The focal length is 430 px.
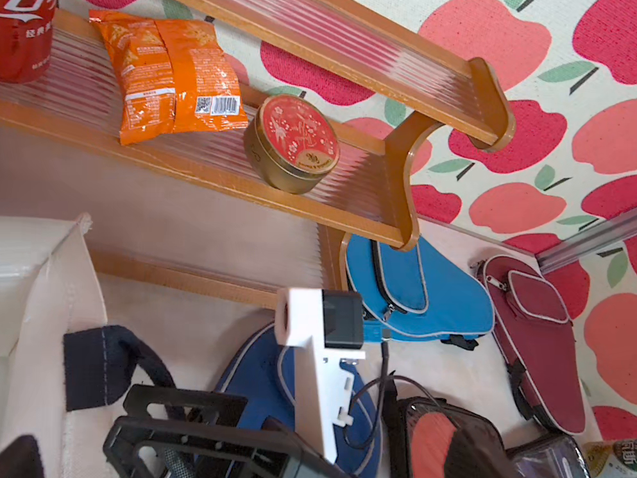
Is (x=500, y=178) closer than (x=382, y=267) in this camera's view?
No

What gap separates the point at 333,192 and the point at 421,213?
42.0 centimetres

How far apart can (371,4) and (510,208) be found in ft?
1.707

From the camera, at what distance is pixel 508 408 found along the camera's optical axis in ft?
2.425

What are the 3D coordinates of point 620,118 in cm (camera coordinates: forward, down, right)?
(72.6, -17.2, 43.9)

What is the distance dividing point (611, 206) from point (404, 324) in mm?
526

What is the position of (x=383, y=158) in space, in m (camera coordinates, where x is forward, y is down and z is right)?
(0.577, -0.099, 0.080)

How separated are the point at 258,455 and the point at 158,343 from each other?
30.8 centimetres

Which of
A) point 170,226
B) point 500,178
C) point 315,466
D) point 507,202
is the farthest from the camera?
point 507,202

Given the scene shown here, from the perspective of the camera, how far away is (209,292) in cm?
50.4

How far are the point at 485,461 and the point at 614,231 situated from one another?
100.0cm

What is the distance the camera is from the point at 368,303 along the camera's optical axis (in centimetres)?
62.9

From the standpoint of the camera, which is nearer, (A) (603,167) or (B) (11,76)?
(B) (11,76)

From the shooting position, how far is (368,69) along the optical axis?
0.376m

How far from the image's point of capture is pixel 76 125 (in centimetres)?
33.4

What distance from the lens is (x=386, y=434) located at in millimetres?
592

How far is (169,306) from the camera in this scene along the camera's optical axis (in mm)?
484

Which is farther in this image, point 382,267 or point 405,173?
point 382,267

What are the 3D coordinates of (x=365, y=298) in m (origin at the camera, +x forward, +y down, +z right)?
(0.631, 0.076, 0.060)

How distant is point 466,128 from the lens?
0.427 m

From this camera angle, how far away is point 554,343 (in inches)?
32.08

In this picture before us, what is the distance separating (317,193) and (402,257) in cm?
25.1

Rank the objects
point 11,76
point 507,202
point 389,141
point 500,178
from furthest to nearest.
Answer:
1. point 507,202
2. point 500,178
3. point 389,141
4. point 11,76
